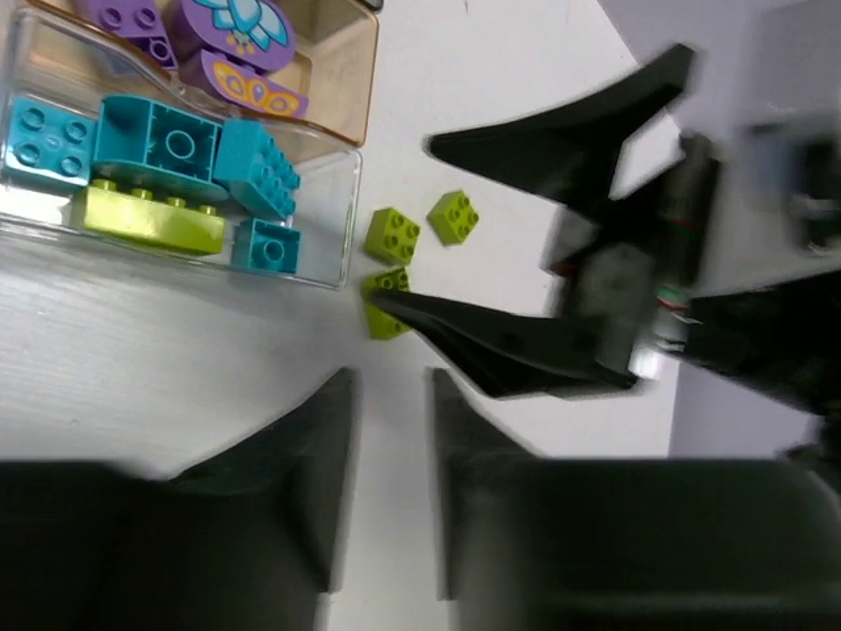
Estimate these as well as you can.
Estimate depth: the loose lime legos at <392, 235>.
14.3 inches
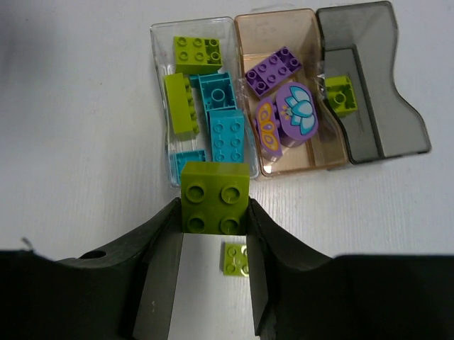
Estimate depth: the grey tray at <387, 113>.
11.9 inches
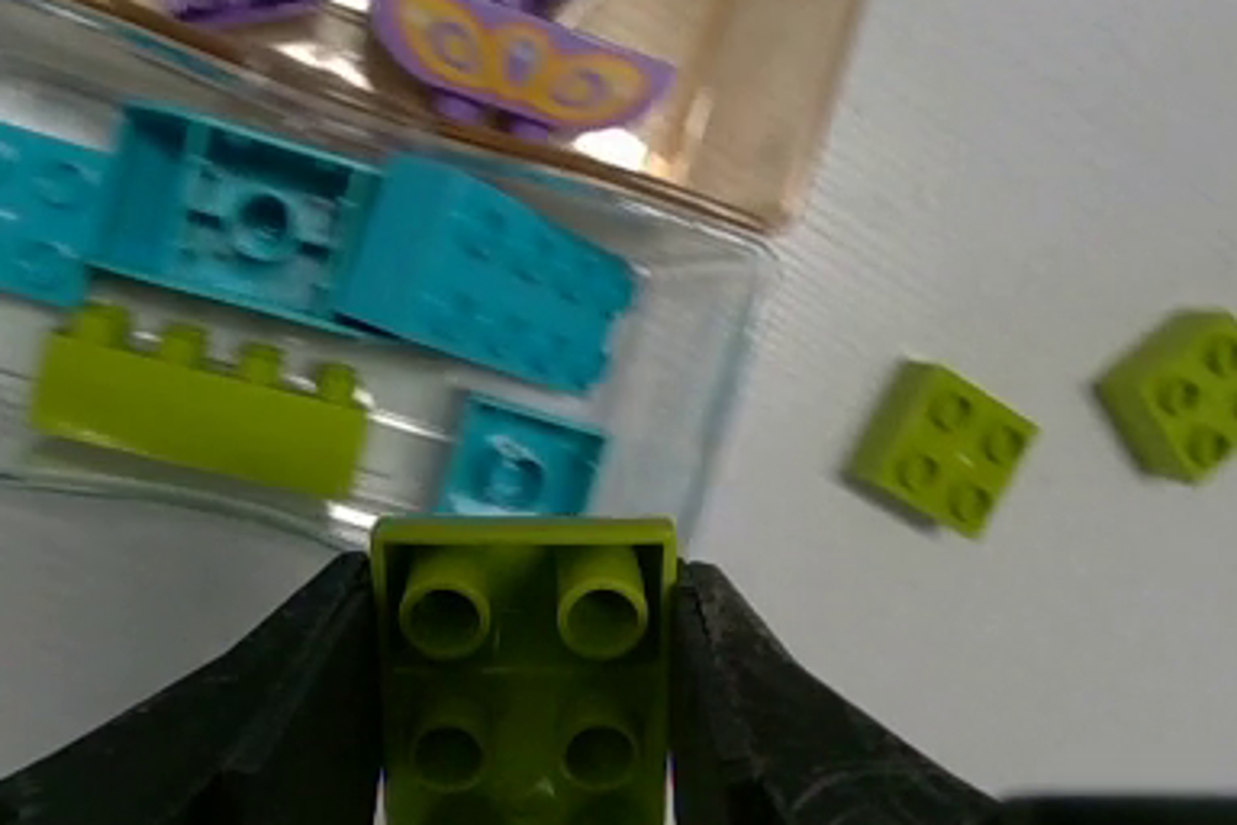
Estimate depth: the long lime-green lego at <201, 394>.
9.6 inches
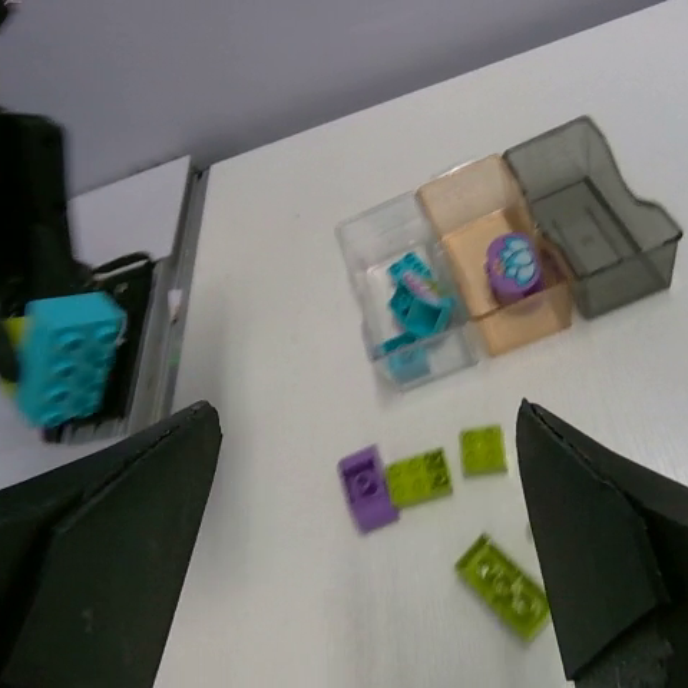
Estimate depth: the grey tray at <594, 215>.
20.0 inches
